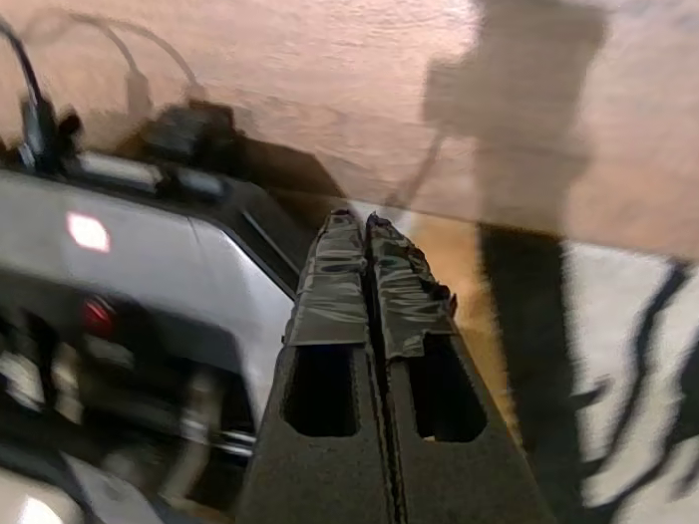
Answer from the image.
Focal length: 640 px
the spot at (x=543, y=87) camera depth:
61 cm
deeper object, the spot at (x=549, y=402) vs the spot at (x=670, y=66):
the spot at (x=549, y=402)
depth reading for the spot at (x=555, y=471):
78 cm
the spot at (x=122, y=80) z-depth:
70 cm
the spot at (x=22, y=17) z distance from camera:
69 cm
